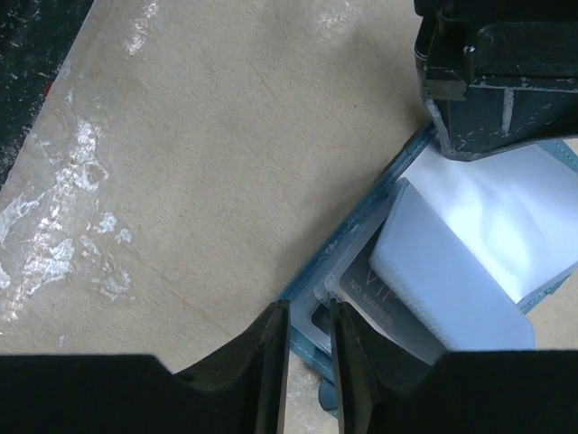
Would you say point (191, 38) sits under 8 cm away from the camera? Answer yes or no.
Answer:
no
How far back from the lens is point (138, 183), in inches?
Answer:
6.4 in
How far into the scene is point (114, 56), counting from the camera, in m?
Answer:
0.158 m
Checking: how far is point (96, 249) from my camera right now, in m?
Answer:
0.163 m
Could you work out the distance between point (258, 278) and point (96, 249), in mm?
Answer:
67 mm
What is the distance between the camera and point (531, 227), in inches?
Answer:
6.7 in
